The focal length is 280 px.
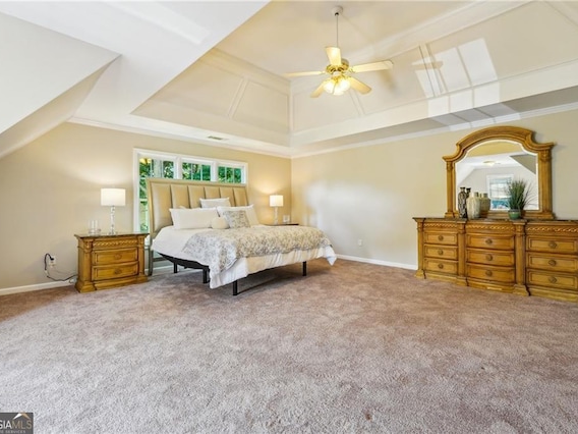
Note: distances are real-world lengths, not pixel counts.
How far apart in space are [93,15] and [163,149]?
123 inches

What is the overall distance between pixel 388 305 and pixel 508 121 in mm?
3324

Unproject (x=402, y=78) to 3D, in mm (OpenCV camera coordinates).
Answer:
(1642, -1993, 4071)

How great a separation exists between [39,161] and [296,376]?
446cm

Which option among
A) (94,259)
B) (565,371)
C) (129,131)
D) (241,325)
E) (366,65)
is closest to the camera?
(565,371)

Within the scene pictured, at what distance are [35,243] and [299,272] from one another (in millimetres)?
3822

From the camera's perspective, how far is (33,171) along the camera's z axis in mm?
3927

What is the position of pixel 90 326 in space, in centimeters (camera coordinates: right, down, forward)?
(-185, 102, 269)

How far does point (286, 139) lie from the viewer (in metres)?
6.09

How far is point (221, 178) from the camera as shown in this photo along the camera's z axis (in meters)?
6.00

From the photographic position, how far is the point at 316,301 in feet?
11.1

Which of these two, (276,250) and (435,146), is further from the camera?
(435,146)

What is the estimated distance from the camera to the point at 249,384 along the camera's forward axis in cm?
177

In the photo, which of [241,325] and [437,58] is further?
[437,58]

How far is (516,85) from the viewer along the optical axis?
3.47 m

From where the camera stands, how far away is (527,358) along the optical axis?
204 centimetres

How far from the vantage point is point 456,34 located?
10.9ft

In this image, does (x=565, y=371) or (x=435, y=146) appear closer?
(x=565, y=371)

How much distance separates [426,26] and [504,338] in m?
3.50

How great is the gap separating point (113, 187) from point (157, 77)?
2269 millimetres

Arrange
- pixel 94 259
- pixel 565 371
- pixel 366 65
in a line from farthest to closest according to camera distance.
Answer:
1. pixel 94 259
2. pixel 366 65
3. pixel 565 371

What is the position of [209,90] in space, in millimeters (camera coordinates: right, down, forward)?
(-1248, -1987, 4473)

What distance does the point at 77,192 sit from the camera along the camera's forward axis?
429cm
